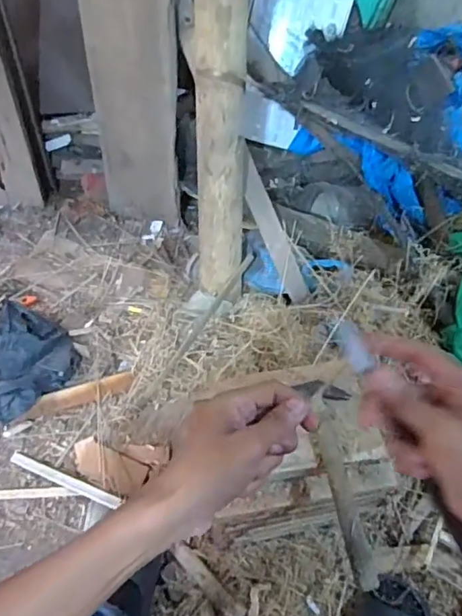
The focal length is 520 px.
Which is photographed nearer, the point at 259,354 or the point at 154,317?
the point at 259,354

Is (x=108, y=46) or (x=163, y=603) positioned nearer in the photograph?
(x=163, y=603)

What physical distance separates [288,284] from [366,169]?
1.020 ft

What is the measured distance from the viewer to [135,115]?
1.05 meters

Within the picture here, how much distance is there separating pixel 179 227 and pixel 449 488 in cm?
96.2

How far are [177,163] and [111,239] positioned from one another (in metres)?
0.23

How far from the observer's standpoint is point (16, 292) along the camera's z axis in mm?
1072

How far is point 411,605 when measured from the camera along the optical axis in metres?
0.75

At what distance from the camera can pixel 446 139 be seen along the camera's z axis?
101.9 cm

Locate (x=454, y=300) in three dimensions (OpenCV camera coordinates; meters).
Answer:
(0.392, -0.014, 0.925)

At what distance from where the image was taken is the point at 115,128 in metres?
1.08

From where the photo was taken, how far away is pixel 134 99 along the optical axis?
3.359ft

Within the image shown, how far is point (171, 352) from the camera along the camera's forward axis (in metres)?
0.95

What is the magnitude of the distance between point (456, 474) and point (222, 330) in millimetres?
662

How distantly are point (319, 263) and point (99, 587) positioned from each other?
2.603 ft

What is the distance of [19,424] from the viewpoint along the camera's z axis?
2.951 feet

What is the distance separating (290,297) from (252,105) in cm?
50.0

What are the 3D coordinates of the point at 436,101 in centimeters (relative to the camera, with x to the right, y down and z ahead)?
(39.6, -40.0, 100.8)

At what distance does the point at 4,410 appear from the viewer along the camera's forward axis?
0.87 m

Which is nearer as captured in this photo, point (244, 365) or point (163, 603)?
point (163, 603)

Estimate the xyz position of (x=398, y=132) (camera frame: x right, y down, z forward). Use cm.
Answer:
(31.1, -33.0, 97.5)
